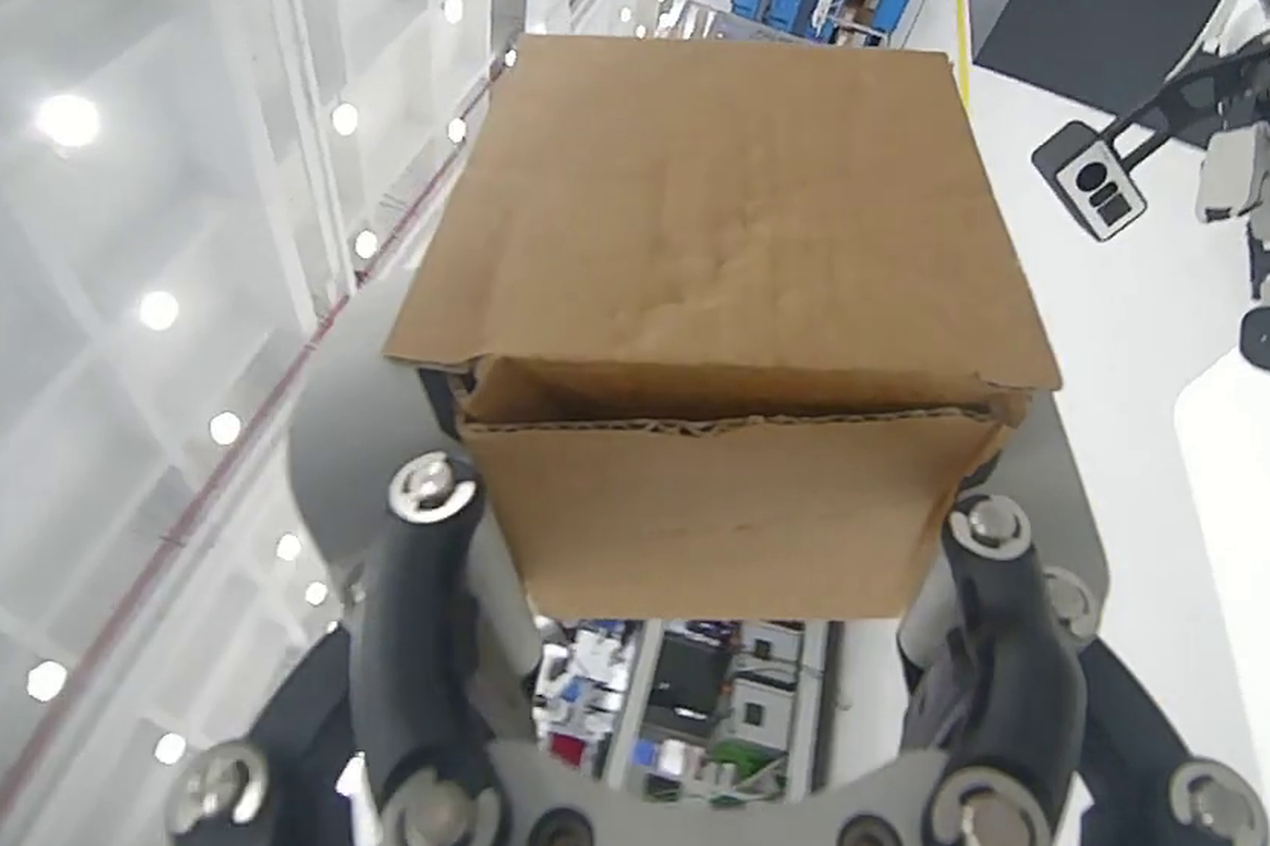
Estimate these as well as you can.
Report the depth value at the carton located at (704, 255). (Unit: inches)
That's 4.1 in.

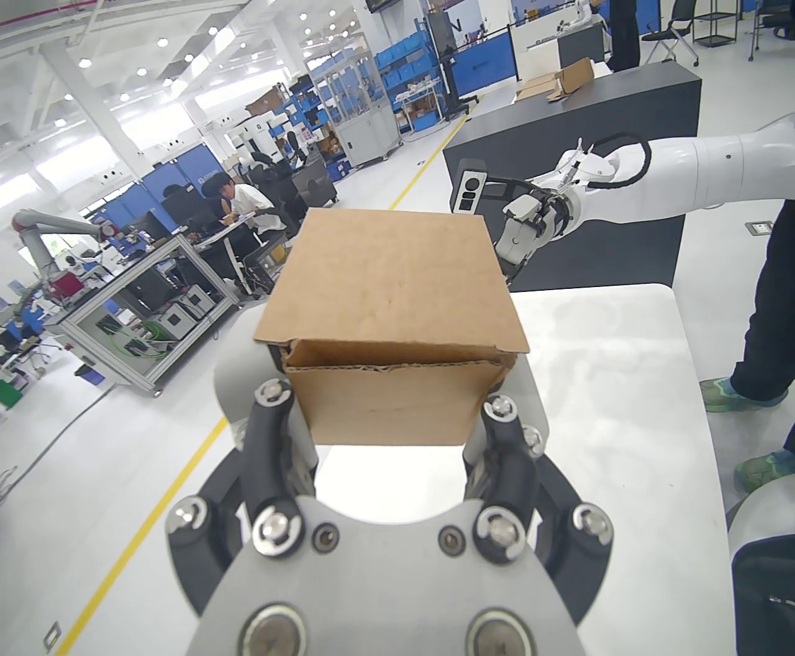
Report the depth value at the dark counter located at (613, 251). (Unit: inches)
That's 42.0 in.

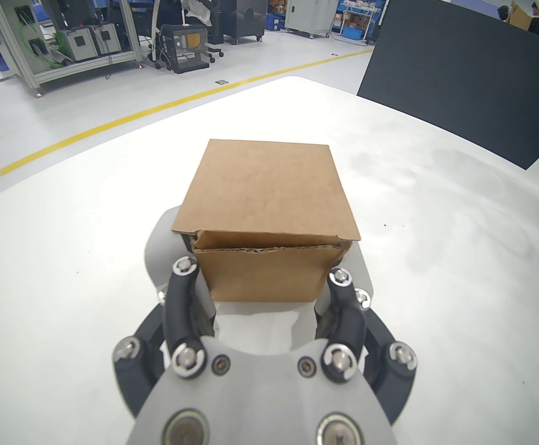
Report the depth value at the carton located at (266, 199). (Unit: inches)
That's 4.1 in.

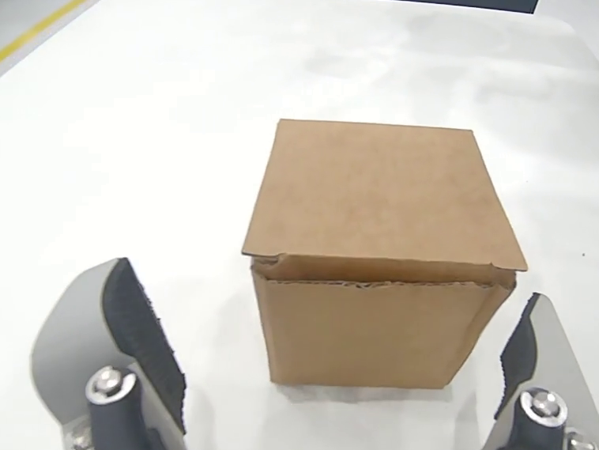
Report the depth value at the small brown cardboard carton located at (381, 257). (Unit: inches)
That's 4.0 in.

